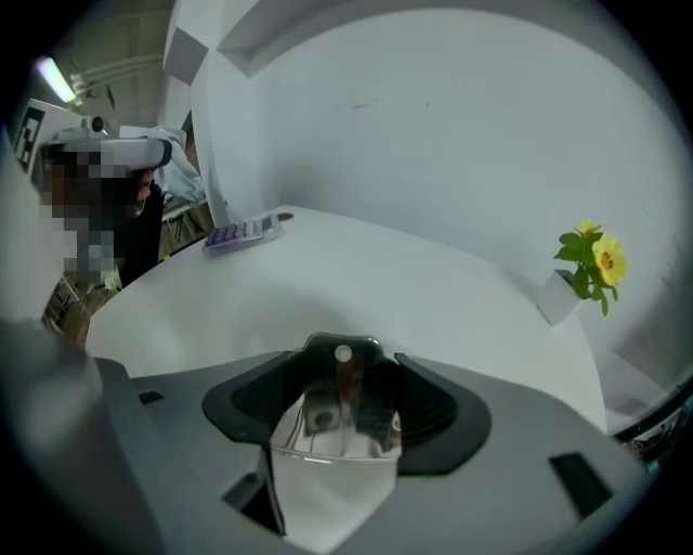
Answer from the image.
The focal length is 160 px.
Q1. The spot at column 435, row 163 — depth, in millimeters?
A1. I'd estimate 321 mm.

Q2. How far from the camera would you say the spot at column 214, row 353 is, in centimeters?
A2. Roughly 12.4 cm from the viewpoint.

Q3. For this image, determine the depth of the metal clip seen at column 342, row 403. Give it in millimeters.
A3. Its depth is about 88 mm.

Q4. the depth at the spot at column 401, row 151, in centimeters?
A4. Around 34.9 cm.

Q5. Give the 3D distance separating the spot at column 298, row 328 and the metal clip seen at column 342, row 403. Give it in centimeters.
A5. 8.7 cm

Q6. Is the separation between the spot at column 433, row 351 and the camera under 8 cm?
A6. no

